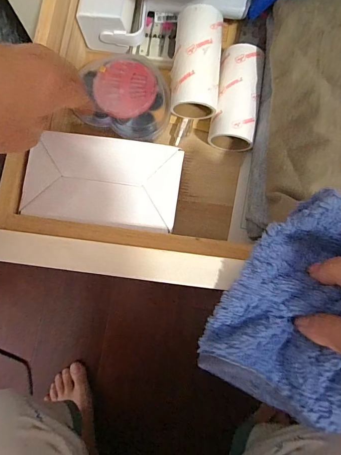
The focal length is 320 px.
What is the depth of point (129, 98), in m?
0.327
